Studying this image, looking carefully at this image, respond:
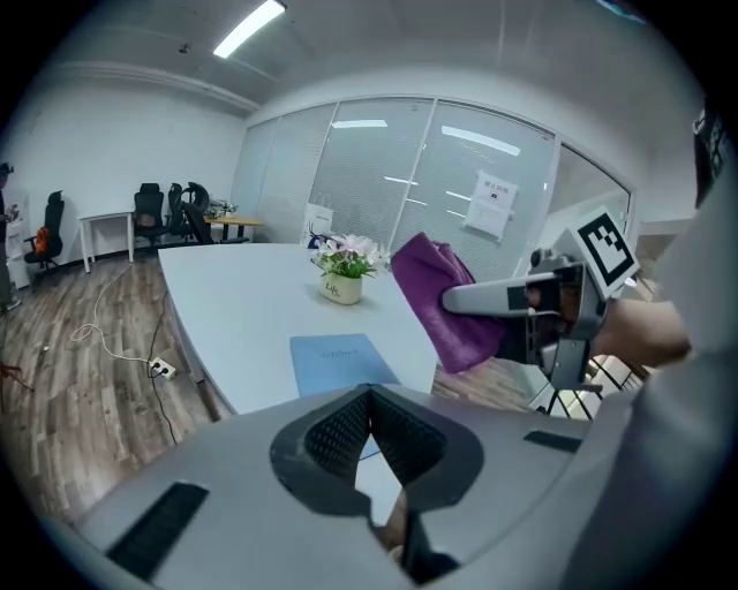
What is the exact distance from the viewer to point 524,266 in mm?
1050

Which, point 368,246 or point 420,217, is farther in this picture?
point 420,217

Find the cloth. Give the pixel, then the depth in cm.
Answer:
[429, 277], 17.2 cm

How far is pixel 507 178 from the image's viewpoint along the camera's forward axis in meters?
0.952

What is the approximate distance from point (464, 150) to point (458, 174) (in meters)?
0.227

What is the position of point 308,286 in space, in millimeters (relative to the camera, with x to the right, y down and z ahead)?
(-192, -35, 528)

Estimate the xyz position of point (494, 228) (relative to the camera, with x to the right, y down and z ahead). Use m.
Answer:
(0.929, -0.516, 1.091)

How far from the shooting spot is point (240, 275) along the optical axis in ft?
1.482

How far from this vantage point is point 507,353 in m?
0.163

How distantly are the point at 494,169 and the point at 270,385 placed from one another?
1.724 meters

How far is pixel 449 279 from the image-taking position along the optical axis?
0.163 metres

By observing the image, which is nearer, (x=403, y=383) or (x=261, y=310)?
(x=403, y=383)

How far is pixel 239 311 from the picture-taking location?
311mm

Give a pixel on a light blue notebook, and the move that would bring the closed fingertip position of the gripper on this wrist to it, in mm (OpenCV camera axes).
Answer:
(341, 363), offset (-53, 53, 158)

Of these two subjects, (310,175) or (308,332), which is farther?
(310,175)

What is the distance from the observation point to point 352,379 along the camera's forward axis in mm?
243

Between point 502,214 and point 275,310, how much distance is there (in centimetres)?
152.3

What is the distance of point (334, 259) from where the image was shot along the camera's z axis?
432 millimetres

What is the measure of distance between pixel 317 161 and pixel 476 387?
2756mm
